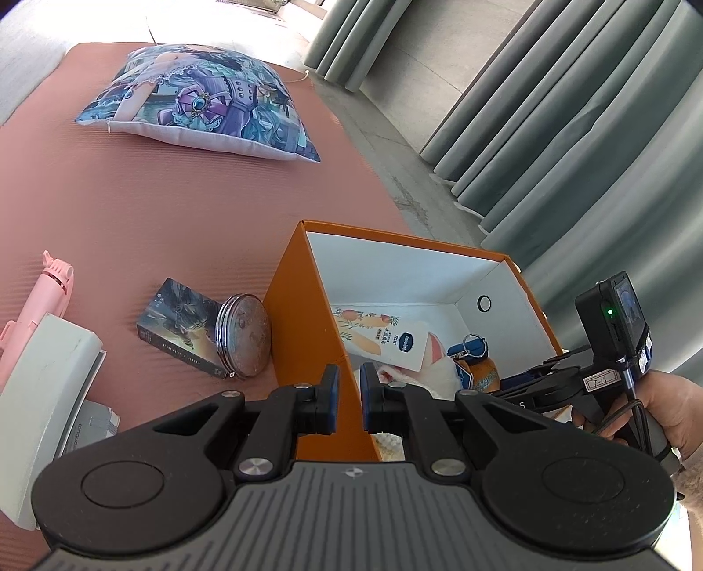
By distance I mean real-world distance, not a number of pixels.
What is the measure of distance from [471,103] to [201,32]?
3.472ft

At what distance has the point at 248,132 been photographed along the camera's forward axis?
387 mm

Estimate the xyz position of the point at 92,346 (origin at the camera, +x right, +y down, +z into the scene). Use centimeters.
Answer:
(-17.9, 3.6, 17.1)

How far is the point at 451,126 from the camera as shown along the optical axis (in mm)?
735

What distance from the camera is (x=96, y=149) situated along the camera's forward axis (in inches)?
12.63

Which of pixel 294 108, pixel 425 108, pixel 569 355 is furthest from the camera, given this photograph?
pixel 425 108

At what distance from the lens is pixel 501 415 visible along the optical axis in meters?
0.083

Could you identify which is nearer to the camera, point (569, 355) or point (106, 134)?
point (569, 355)

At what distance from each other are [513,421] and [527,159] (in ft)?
2.369

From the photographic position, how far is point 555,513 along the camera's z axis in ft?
0.130

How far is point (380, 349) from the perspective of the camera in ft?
0.942

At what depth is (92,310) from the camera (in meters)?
0.225

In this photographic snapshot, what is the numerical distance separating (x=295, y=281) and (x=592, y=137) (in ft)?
1.905

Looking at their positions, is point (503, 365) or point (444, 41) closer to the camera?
point (503, 365)

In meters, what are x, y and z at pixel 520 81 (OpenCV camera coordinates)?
(0.377, -0.479, 0.555)

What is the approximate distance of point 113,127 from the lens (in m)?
0.284

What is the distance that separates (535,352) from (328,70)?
999mm

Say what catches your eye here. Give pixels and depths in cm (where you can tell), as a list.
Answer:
- round tin (244,336): 24.8 cm
- printed pillow (201,105): 33.7 cm
- bear plush (480,374): 30.6 cm
- dark card box (180,321): 24.4 cm
- pink hand fan (35,308)
- pink mat (131,196): 31.3 cm
